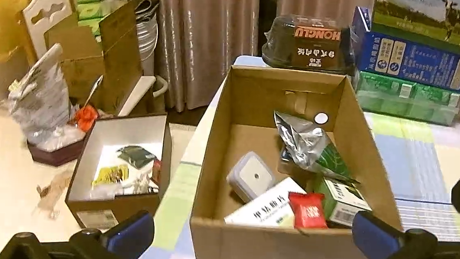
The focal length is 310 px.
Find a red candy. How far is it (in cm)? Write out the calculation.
Position in the image: (307, 210)
Edge pixels: (292, 211), (323, 210)
Span in the image = sqrt((323 - 292)**2 + (211 - 210)**2) = 31 px
Real span ~ 3.9 cm
Depth = focal length * real span / span in the image = 310 * 3.9 / 31 = 39.0 cm
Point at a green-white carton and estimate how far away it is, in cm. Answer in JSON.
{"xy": [341, 200], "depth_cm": 35.1}
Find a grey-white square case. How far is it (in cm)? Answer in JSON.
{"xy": [254, 180], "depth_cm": 43.4}
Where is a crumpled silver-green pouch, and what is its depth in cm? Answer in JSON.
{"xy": [311, 145], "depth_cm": 43.9}
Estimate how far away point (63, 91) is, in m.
0.93
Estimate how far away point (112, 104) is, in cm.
112.3
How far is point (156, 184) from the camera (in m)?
0.81
